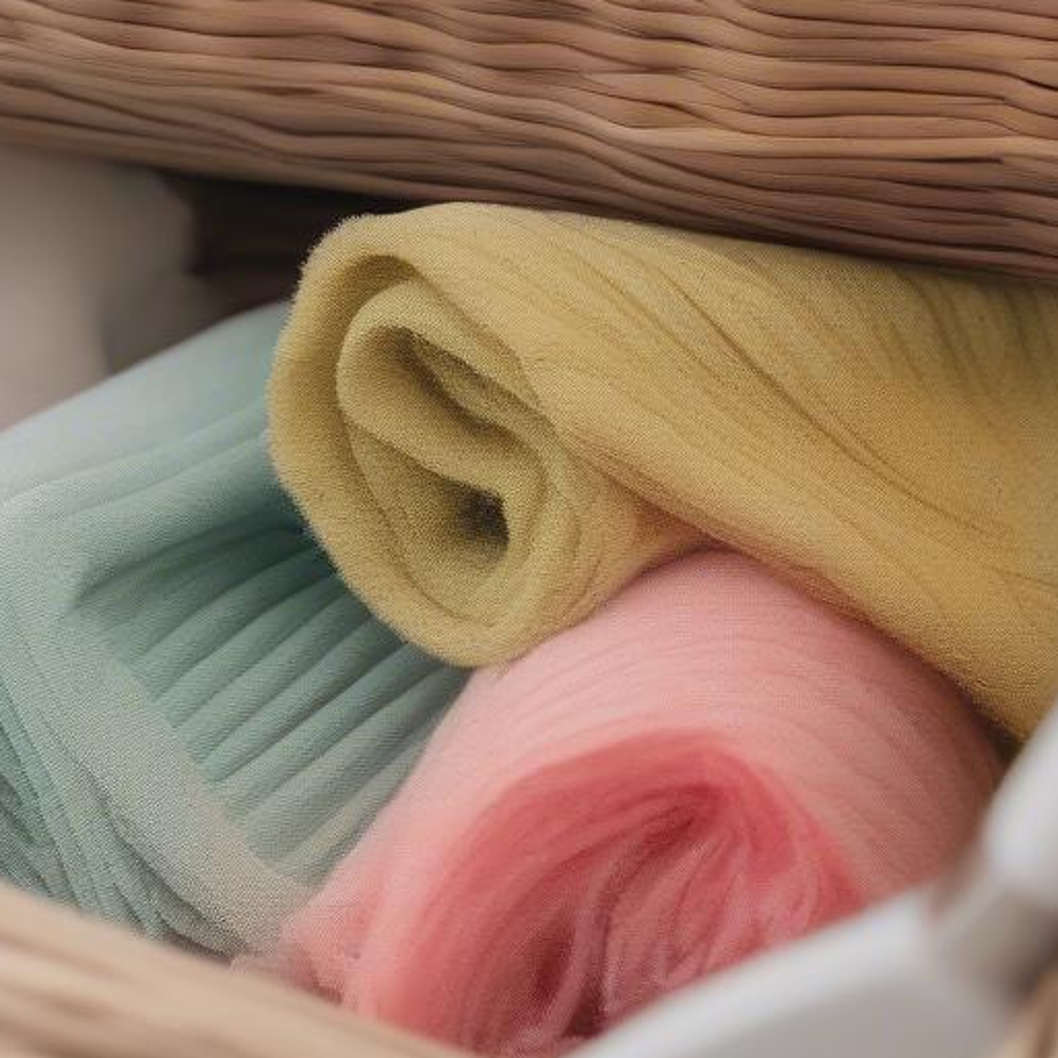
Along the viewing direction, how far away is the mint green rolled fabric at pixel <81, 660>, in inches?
29.7 in
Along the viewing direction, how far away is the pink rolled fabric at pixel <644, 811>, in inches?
28.4 in
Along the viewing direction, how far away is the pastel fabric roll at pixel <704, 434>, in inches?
29.0 in
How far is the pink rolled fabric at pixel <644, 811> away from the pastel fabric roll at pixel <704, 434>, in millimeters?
67 mm
